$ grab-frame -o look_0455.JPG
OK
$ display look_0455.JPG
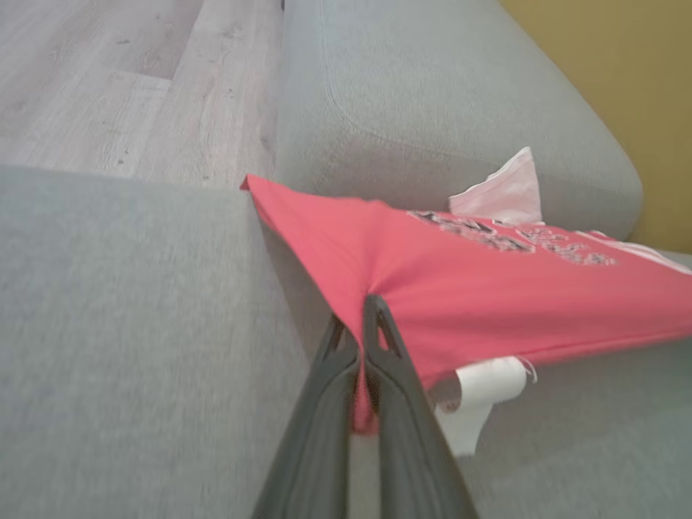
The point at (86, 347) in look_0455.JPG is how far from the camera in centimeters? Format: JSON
{"value_cm": 15}
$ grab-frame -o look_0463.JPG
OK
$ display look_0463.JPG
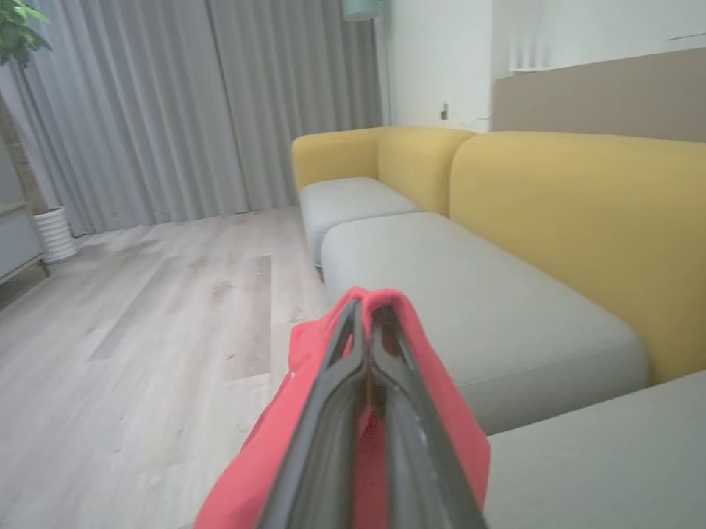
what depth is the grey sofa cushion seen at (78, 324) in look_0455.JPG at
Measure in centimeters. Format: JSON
{"value_cm": 16}
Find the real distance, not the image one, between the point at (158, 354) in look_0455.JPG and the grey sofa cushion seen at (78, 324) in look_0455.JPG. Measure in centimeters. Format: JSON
{"value_cm": 4}
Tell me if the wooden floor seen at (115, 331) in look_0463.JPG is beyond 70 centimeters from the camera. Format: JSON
{"value": true}
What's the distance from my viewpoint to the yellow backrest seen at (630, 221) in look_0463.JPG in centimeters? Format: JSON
{"value_cm": 76}
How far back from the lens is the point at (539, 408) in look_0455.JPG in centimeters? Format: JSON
{"value_cm": 19}
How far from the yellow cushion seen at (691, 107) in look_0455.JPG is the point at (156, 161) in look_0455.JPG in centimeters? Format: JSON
{"value_cm": 99}
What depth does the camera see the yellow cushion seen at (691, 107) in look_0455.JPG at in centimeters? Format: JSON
{"value_cm": 54}
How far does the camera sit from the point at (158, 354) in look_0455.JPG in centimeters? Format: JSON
{"value_cm": 16}
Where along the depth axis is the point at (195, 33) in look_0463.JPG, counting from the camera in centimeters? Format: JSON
{"value_cm": 301}
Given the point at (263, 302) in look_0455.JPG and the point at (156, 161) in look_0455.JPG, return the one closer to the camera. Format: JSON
{"value": "point at (263, 302) in look_0455.JPG"}
